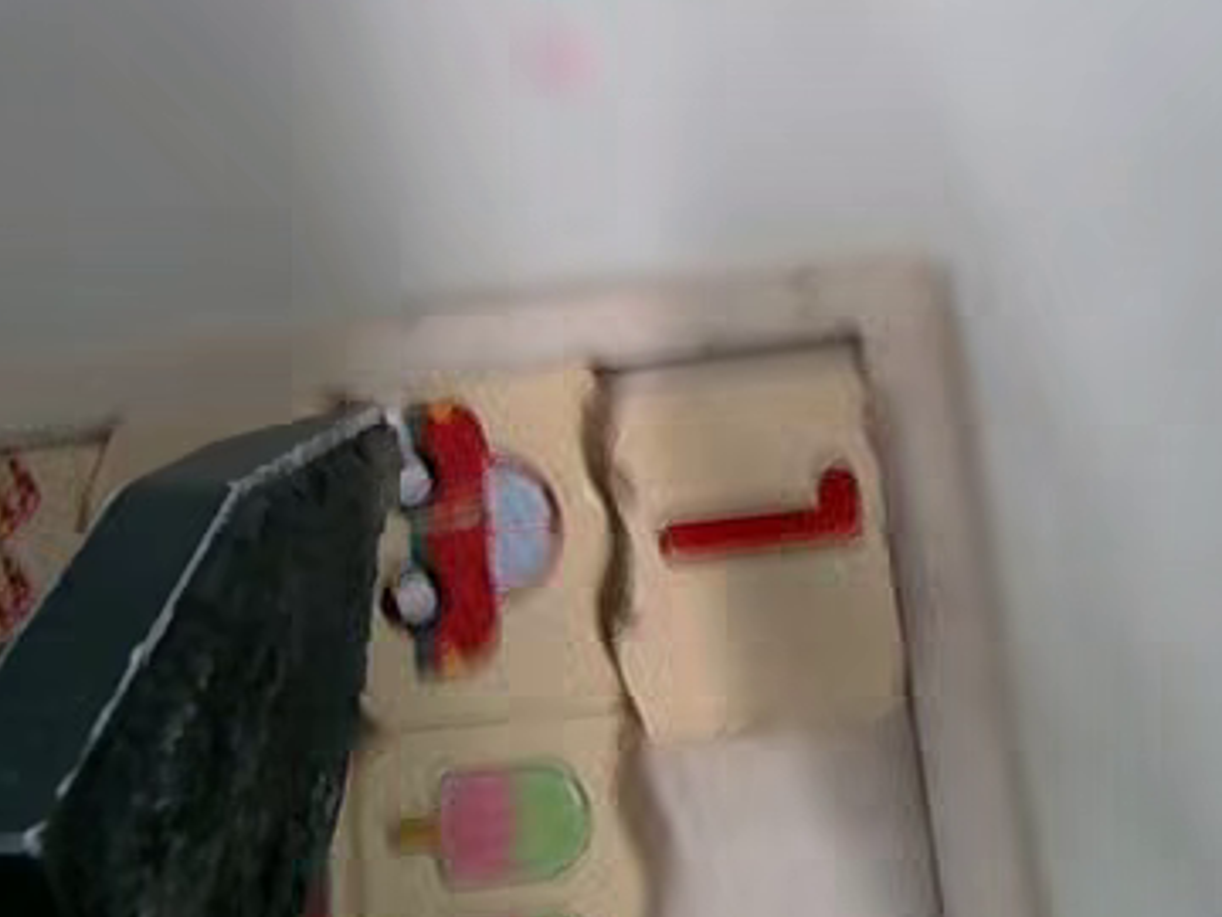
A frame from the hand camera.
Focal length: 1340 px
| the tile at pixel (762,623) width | 2.6 cm. |
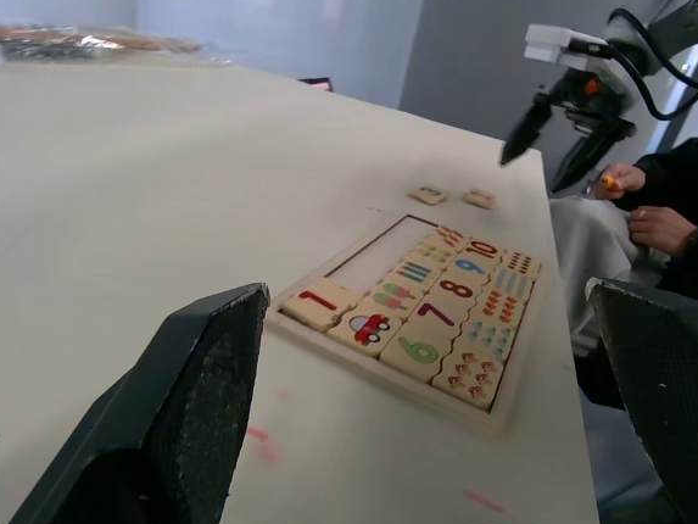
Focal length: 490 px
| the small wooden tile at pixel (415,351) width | 2.7 cm. |
